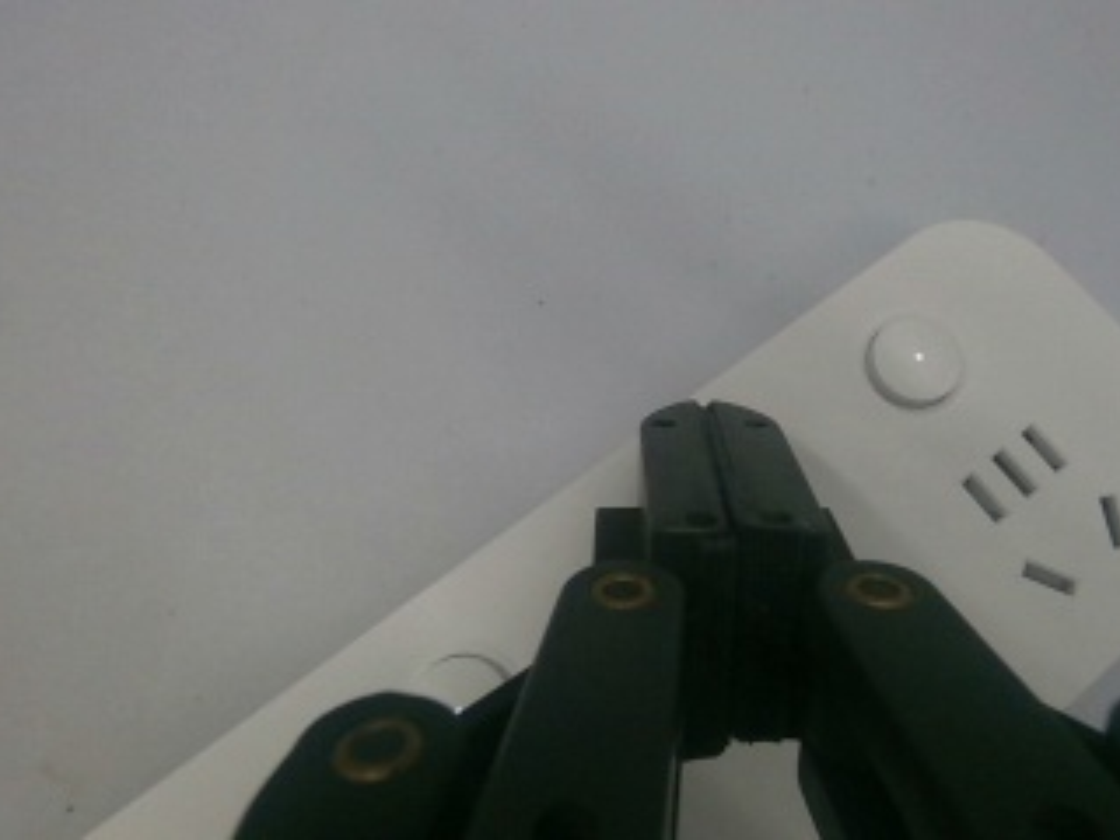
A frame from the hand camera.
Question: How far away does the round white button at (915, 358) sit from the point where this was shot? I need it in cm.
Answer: ~11.1 centimeters

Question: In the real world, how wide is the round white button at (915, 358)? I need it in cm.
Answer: ~1.5 centimeters

